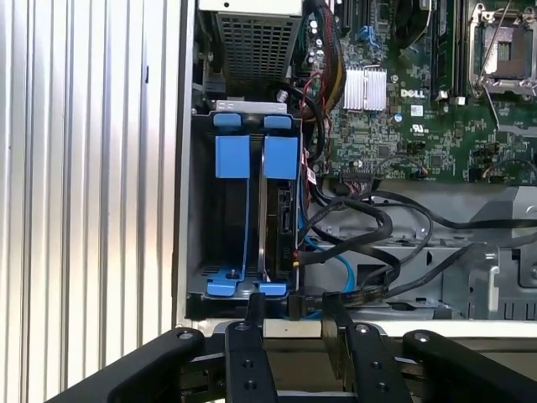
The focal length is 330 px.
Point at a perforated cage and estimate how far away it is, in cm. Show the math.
Position in the image: (258, 42)
Endpoints: (224, 46), (292, 50)
Size in pixels = √((292 − 224)² + (50 − 46)²) = 68 px
Physical size ≈ 4.9 cm
Distance from the camera = focal length × physical size ÷ size in pixels = 330 × 4.9 ÷ 68 = 23.8 cm
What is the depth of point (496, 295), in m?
0.210
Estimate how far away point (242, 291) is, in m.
0.212
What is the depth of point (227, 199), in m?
0.346
